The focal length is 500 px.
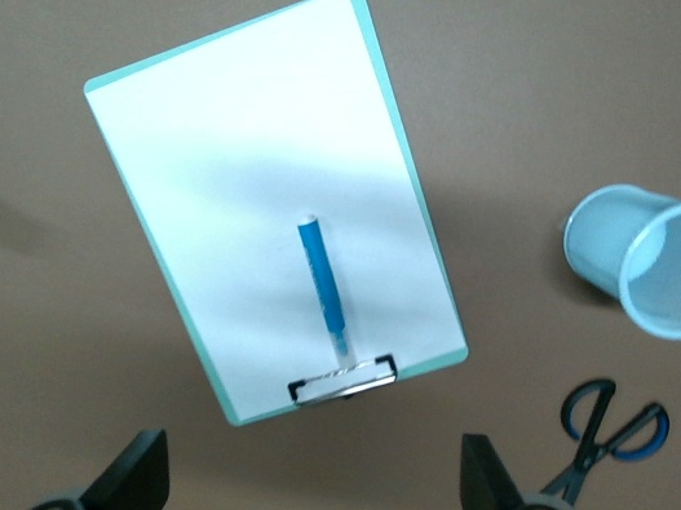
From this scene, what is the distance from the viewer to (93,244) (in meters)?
0.415

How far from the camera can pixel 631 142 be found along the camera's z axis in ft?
1.249

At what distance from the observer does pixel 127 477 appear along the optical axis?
12.2cm

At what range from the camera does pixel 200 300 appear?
1.383ft

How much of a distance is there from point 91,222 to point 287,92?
0.630 ft

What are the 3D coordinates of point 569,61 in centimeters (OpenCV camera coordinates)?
(17.0, -14.4, 36.9)

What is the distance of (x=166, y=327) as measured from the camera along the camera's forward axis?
16.95 inches

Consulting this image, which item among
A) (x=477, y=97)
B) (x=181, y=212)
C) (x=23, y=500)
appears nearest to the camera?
(x=477, y=97)

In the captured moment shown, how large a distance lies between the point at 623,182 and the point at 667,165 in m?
0.035

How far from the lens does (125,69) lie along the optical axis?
380 mm

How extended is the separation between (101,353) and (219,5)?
0.302 m

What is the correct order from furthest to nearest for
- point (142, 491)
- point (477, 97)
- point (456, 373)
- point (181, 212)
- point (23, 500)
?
point (23, 500) → point (456, 373) → point (181, 212) → point (477, 97) → point (142, 491)

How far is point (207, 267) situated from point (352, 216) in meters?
0.127

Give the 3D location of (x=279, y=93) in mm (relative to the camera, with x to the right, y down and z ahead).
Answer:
(-46, -122, 380)

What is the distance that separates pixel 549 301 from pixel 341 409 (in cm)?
20.3

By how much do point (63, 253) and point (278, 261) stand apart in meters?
0.179

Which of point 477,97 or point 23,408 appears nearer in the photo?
point 477,97

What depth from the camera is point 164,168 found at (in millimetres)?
396

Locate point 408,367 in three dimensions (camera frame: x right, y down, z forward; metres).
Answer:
(0.059, 0.097, 0.430)

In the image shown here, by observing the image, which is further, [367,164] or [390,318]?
[390,318]

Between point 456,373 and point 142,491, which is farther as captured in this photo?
point 456,373

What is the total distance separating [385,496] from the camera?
46.5 cm

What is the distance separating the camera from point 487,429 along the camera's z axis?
1.457ft
